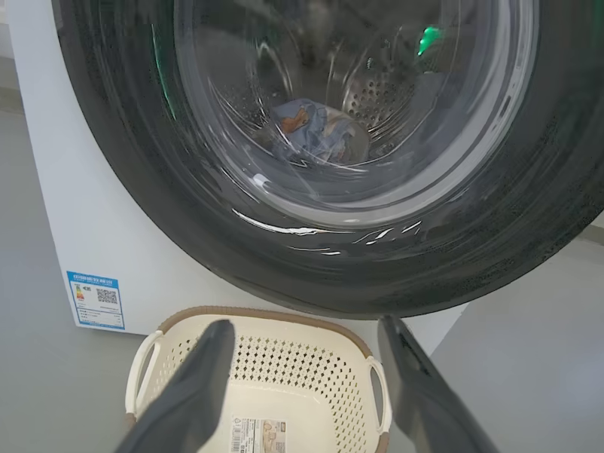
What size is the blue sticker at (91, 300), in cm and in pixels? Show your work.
Physical size ≈ 6.8 cm
Endpoints: (73, 303), (120, 297)
Size in the image = √((120 - 73)² + (303 - 297)²) = 47 px
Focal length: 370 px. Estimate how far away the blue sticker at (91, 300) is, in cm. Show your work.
Distance from the camera = focal length · physical size / size in the image = 370 · 6.8 / 47 = 53.5 cm
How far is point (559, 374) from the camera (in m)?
0.746
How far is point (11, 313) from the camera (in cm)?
54.4
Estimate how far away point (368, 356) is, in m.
0.481
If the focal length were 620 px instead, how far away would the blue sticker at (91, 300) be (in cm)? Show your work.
Distance from the camera = focal length · physical size / size in the image = 620 · 6.8 / 47 = 89.7 cm
